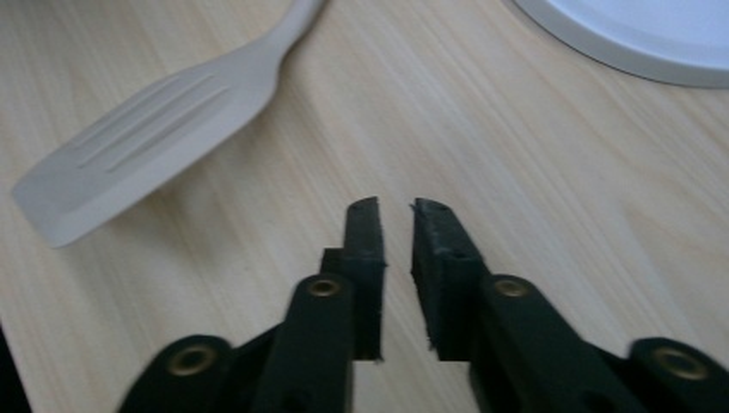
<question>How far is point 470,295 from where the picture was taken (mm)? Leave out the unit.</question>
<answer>76</answer>
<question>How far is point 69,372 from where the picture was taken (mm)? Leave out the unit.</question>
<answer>144</answer>
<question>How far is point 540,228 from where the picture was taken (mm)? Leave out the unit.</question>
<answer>151</answer>
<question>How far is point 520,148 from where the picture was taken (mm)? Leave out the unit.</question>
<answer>159</answer>
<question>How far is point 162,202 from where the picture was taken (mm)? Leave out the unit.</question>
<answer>158</answer>
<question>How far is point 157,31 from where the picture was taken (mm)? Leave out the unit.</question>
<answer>178</answer>
